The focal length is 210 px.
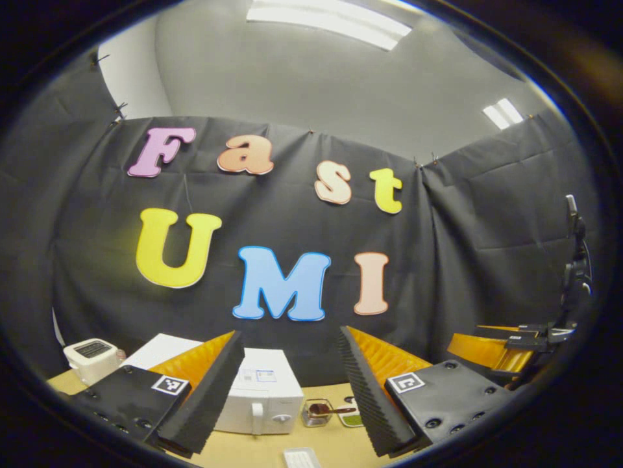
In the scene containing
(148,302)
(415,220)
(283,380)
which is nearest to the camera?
(283,380)

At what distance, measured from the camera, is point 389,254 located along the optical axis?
0.958 metres

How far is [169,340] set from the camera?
464 mm

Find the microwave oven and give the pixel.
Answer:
[261,396]

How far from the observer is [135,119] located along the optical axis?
69.3 cm

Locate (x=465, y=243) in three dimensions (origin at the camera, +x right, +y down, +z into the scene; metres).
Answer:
(0.779, 0.046, 0.830)

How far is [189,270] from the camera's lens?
0.653 m

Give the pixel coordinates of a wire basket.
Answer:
(317, 413)

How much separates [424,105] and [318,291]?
230.5 cm

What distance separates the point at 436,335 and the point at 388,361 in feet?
3.449

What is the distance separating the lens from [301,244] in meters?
0.837

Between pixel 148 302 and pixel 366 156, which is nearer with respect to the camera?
pixel 148 302

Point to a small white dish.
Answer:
[352, 419]

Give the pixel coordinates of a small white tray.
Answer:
(300, 458)

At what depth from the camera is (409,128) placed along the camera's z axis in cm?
188.1

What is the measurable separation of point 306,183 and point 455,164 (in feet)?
3.008

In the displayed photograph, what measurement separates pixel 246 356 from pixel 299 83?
7.853 ft

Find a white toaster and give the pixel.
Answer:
(91,357)

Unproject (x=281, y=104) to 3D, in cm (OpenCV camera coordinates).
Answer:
(-27.3, -156.6, 179.0)

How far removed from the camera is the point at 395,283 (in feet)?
3.025

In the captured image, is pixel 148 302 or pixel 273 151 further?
pixel 273 151

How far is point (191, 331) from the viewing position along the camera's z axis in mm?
590
